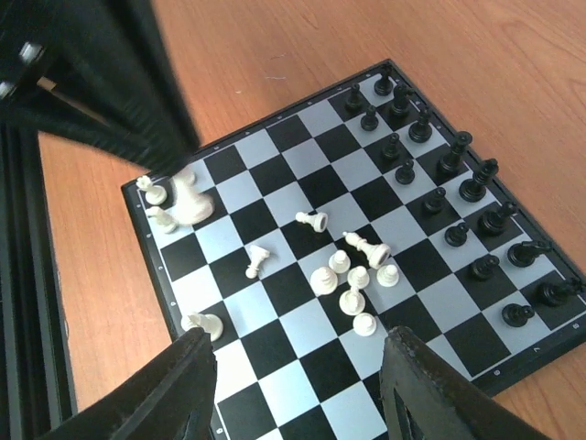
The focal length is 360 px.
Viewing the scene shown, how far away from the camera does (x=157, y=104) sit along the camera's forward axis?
134mm

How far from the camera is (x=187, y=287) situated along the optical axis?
0.277 meters

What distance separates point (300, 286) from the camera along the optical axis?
0.267m

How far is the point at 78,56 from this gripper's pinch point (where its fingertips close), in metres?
0.111

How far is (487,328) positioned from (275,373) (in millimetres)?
149

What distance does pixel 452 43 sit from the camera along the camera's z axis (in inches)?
14.48

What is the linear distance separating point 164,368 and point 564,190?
0.338 meters

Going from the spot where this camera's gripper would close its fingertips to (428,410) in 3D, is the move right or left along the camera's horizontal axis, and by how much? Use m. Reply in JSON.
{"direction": "right", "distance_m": 0.023}

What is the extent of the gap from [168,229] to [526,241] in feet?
0.872

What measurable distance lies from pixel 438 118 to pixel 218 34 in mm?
265

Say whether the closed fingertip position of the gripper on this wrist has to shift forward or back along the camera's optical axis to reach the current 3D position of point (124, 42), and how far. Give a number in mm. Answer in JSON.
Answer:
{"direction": "forward", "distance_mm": 25}

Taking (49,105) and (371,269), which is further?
(371,269)

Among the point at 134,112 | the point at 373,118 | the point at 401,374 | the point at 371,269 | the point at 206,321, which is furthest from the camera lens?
the point at 373,118

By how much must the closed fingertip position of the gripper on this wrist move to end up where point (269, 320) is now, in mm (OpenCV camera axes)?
(-18, 39, 165)

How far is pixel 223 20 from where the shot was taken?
16.46 inches

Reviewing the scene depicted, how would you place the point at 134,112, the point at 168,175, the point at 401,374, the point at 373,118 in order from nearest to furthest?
the point at 401,374 → the point at 134,112 → the point at 168,175 → the point at 373,118

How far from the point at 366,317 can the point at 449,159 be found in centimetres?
14.1

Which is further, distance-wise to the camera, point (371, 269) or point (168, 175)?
point (371, 269)

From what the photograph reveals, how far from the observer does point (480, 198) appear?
27.5 centimetres

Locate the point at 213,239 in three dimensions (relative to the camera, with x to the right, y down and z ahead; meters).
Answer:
(-0.064, 0.016, 0.290)

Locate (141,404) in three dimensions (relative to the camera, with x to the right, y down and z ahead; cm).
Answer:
(-2.4, 2.9, 5.6)

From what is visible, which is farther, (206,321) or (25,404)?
(25,404)

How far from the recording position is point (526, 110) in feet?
1.070

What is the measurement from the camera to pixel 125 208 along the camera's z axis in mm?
330

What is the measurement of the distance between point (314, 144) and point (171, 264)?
15.7 cm

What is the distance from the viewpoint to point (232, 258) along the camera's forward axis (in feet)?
0.926

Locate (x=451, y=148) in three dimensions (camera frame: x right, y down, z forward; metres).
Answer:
(0.122, -0.054, 0.274)
